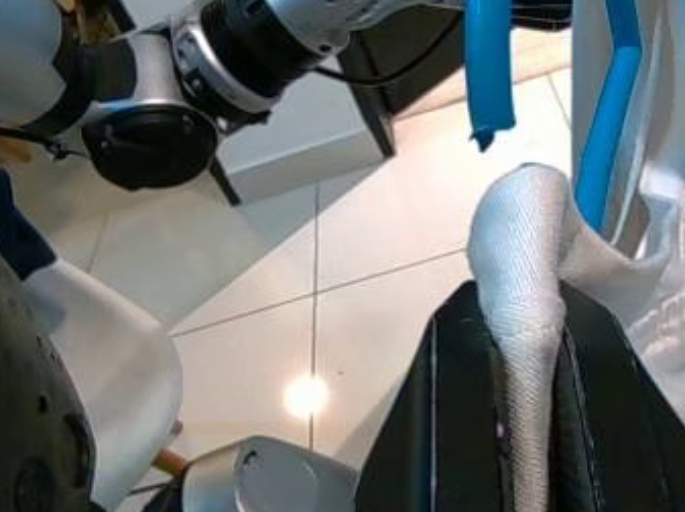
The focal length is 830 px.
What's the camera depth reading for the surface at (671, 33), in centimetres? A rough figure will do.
17
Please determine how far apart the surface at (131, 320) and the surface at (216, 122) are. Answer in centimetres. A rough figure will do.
60
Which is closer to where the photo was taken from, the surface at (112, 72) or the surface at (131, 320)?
surface at (112, 72)
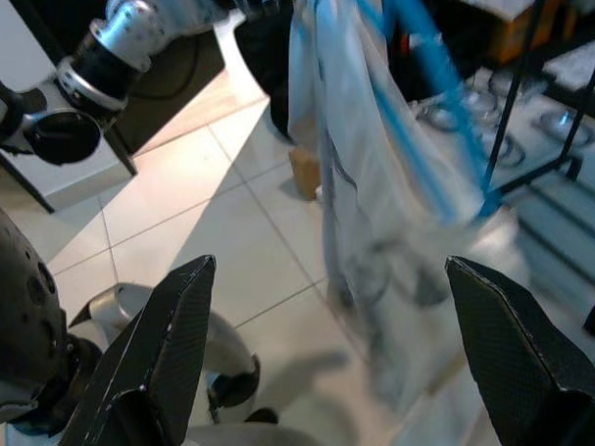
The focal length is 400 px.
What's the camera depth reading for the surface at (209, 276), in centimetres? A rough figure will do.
11
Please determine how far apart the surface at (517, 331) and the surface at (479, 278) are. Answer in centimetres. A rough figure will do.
2
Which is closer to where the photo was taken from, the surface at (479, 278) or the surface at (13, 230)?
surface at (479, 278)
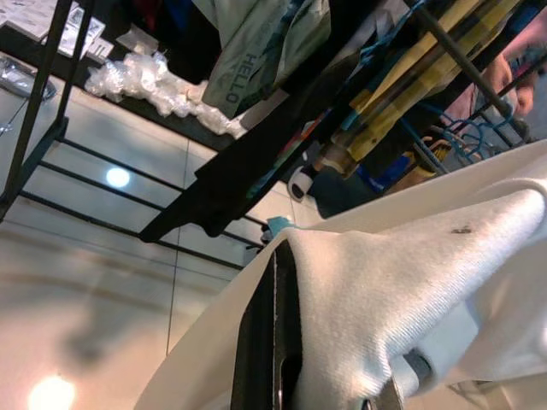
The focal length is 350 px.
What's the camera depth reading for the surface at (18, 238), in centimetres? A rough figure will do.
80
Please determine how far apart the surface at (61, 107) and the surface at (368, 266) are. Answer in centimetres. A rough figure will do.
99
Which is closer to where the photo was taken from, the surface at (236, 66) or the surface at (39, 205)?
surface at (236, 66)
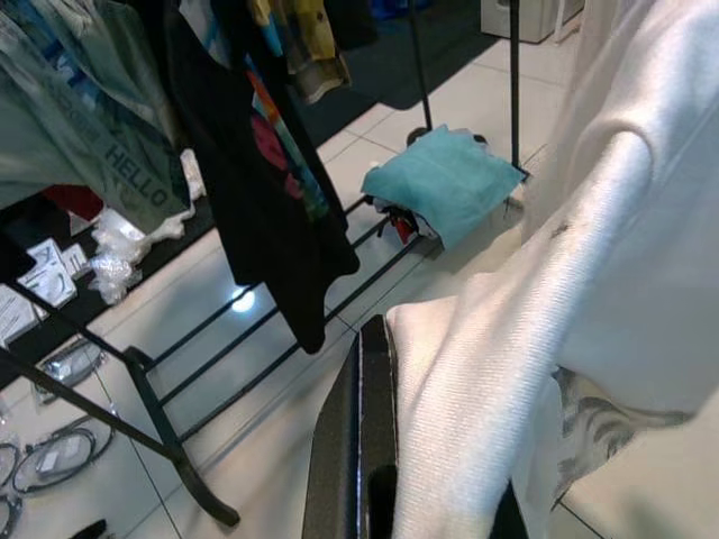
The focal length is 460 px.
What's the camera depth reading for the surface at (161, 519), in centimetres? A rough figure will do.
90
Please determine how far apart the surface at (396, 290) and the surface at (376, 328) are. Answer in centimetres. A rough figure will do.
101
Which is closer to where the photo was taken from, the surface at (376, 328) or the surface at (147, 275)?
surface at (376, 328)
